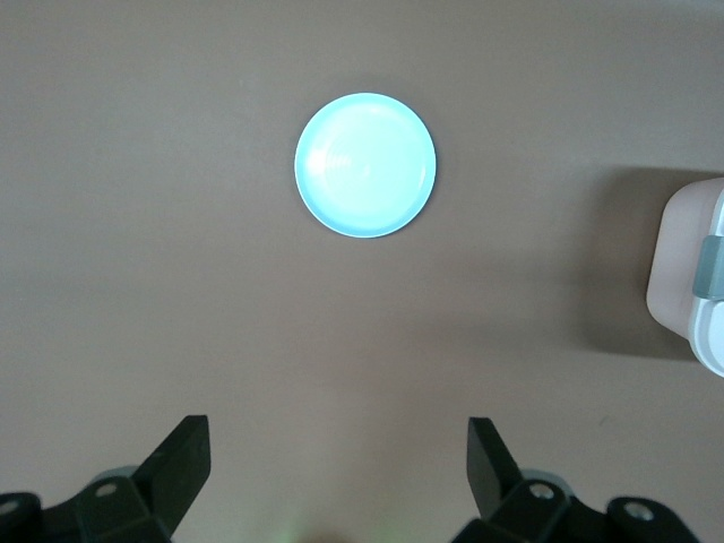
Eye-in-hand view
- Camera distance of the blue plate located at column 365, row 149?
[1] 39 centimeters
[2] 58 centimeters
- [2]
- 10 centimeters wide hole, the blue plate located at column 365, row 149 pass or not
[1] No
[2] Yes
- [1]
